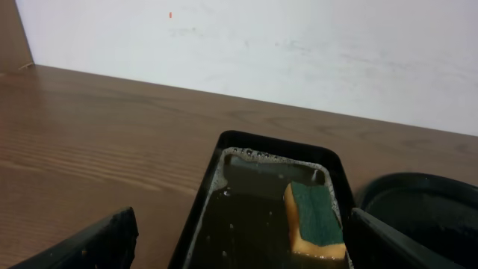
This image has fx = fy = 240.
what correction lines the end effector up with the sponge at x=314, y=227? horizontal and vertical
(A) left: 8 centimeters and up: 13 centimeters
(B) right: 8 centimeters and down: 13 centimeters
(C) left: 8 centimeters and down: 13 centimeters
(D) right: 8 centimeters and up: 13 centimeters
(B) right: 8 centimeters and down: 13 centimeters
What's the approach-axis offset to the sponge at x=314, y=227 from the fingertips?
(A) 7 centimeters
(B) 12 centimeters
(B) 12 centimeters
